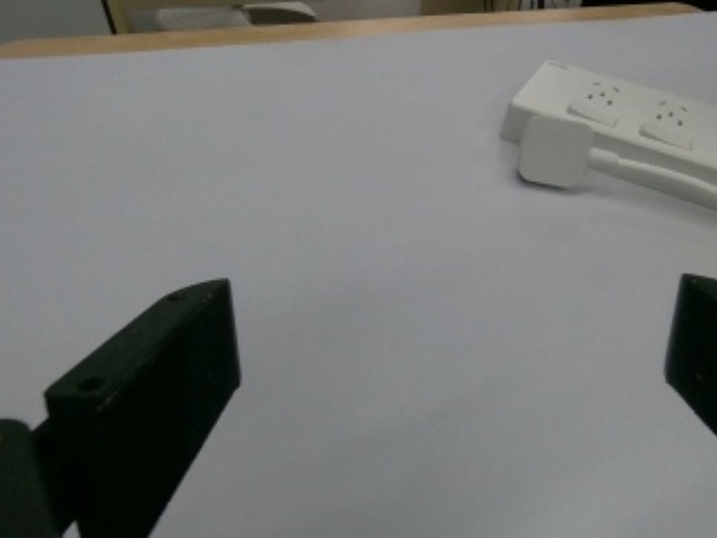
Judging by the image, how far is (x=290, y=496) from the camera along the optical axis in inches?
5.98

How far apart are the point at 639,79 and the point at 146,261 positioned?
401mm

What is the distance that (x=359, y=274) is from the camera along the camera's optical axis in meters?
0.221

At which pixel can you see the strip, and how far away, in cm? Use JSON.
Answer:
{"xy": [711, 144], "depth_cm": 26.5}

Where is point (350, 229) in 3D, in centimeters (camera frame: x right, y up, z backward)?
(-0.3, 1.9, -24.2)

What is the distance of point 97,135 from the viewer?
29.6 cm

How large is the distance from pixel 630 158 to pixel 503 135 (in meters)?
0.078

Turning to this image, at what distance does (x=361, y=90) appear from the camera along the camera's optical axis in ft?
1.143

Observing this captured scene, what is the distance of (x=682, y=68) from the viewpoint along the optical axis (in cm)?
40.8

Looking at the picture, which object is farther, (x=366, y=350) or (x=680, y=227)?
(x=680, y=227)

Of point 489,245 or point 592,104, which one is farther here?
point 592,104

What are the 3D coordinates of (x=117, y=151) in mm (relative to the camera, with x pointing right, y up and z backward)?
(-134, 66, -284)

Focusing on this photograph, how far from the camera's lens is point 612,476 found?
0.509 ft

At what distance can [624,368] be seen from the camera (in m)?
0.186

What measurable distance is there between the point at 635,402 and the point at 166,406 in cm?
16.9

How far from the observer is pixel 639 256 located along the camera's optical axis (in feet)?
0.763

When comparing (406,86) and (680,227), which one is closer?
(680,227)

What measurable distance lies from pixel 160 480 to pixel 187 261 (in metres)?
0.160
